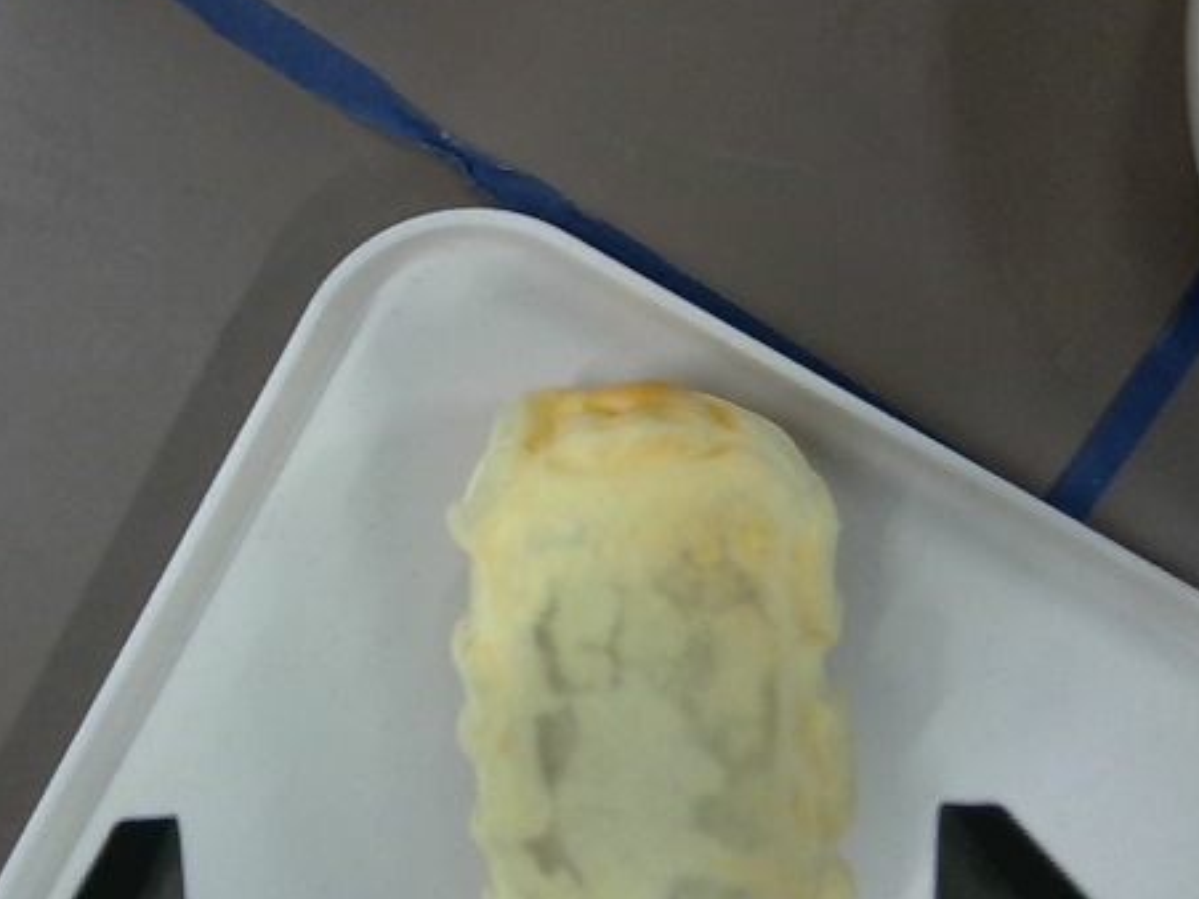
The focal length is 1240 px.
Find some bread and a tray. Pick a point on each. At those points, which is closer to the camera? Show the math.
Bread: at (652, 722), depth ≈ 20.6 cm
Tray: at (1024, 668), depth ≈ 25.4 cm
Depths: 20.6 < 25.4
Closer: bread
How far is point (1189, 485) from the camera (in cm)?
25.2
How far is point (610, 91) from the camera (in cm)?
23.7
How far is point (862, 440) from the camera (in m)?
0.244
